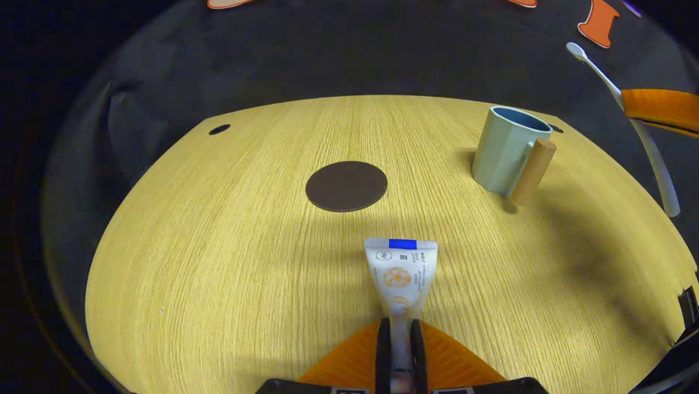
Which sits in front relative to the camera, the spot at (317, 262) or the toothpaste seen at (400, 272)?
The toothpaste seen at (400, 272)
